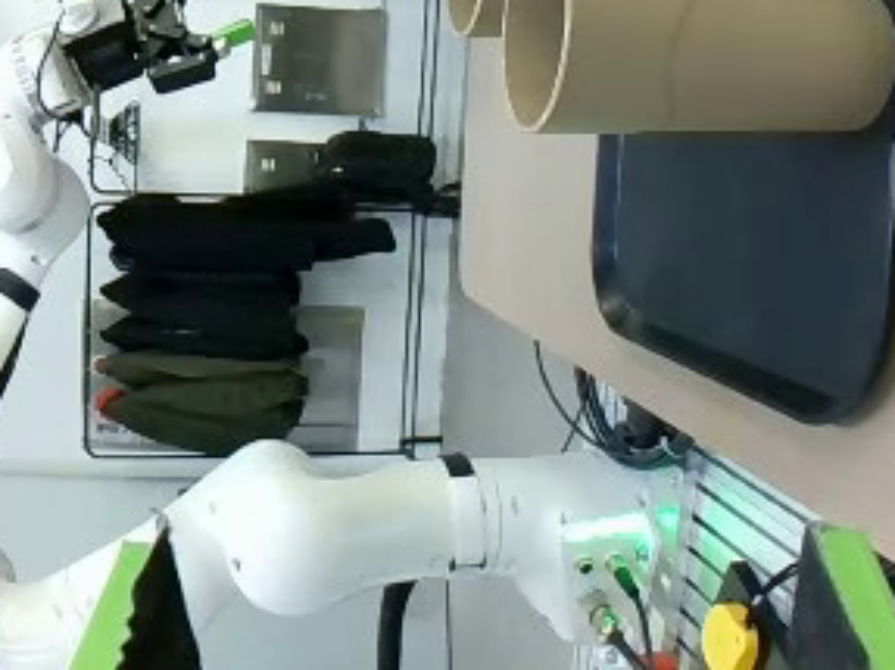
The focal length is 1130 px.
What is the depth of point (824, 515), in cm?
51.0
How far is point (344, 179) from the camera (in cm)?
408.2
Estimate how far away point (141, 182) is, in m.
4.127
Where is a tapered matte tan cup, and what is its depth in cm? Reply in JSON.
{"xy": [631, 35], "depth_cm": 42.0}
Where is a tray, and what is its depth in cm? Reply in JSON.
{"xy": [743, 247], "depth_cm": 60.2}
